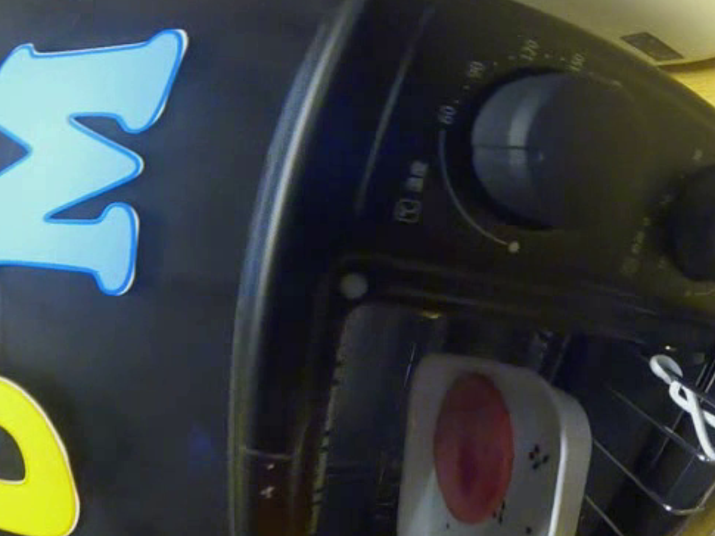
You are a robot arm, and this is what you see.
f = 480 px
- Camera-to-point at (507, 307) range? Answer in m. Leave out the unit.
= 0.106
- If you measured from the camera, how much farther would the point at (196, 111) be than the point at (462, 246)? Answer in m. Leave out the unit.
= 0.415
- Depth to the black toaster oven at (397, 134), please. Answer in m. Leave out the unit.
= 0.087
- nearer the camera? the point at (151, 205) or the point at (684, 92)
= point at (684, 92)
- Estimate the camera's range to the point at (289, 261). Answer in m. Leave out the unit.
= 0.090
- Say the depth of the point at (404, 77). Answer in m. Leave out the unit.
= 0.084
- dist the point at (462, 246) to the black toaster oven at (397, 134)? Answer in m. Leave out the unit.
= 0.031
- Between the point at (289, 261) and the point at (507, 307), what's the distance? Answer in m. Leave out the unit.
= 0.052
